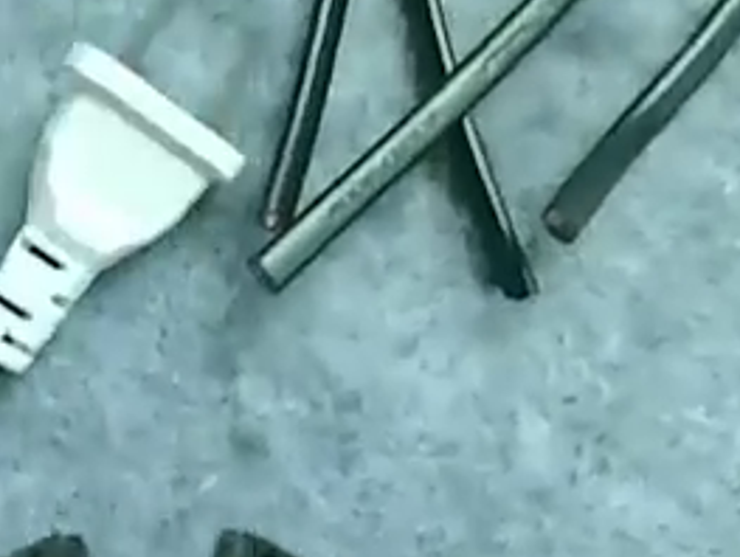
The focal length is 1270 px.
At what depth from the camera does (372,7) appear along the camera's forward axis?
0.167 metres

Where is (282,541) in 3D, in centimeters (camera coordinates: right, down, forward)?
(-1.1, 3.2, 15.5)

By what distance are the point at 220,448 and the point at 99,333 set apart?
2.1cm

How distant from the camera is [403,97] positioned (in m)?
0.166

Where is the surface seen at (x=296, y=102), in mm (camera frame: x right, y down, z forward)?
(-9, -22, 159)

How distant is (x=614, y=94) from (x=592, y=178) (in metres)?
0.016

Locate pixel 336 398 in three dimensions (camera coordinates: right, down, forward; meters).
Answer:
(-0.004, 0.015, 0.158)

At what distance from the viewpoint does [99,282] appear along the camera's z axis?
156 mm

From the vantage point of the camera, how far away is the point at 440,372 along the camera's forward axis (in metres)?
0.161

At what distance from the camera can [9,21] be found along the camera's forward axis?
0.158 metres

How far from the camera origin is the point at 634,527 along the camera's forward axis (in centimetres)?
16.2

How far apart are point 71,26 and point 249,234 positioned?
35 mm

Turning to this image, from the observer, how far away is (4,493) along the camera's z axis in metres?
0.150

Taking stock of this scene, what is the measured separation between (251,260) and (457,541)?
0.044 meters

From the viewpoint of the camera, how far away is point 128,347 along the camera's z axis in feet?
0.508

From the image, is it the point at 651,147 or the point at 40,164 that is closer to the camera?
the point at 40,164

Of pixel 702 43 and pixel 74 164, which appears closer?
pixel 74 164

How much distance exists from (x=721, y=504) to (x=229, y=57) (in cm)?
8.3

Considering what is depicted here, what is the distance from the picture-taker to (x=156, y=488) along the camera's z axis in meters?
0.153

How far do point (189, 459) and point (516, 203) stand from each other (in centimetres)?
5.3
